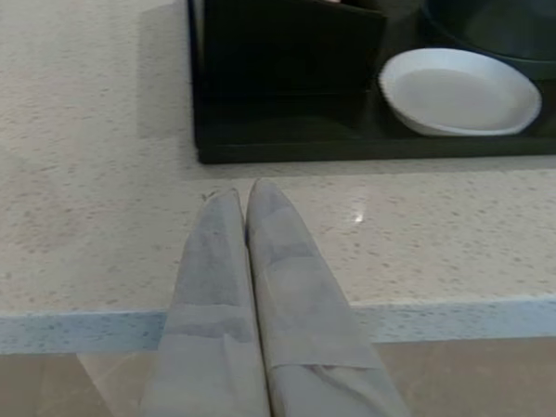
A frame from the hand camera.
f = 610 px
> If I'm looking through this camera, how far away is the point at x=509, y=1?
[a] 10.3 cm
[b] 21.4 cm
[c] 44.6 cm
c
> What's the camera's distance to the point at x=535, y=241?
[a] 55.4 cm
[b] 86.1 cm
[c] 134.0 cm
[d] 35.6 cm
d
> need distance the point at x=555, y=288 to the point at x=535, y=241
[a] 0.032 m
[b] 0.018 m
a
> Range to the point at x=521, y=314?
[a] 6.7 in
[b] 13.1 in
b
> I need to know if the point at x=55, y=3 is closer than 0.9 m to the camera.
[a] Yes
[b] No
a
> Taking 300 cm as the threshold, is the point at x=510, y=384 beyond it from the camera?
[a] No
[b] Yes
a
